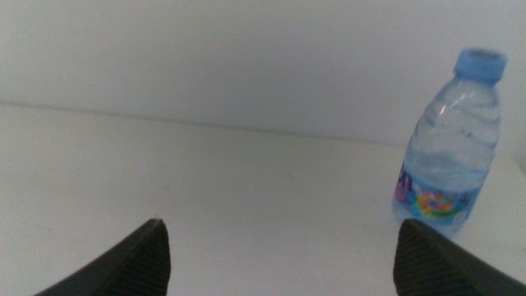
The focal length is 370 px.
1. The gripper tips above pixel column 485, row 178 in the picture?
no
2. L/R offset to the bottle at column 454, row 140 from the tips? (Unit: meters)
right: 0.13
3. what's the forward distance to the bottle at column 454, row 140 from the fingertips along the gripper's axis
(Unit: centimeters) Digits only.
16
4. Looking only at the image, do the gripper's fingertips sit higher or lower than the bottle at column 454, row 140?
lower
